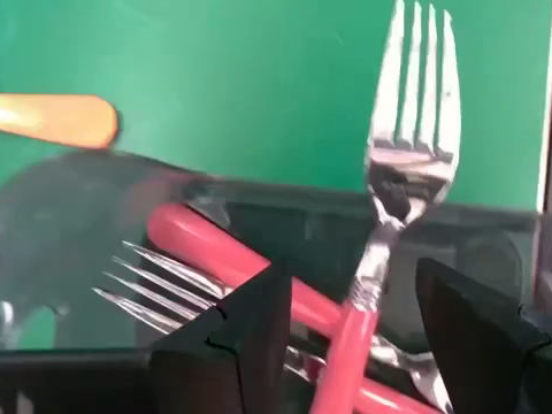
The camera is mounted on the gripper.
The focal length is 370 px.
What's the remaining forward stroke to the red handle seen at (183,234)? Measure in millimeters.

35 mm

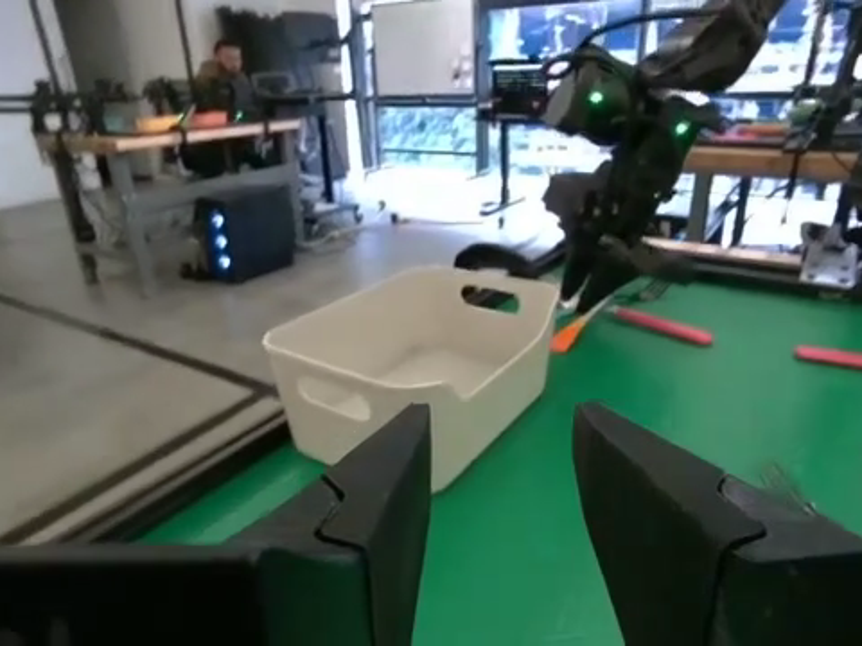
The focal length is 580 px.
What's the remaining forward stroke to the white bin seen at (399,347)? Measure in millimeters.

377 mm

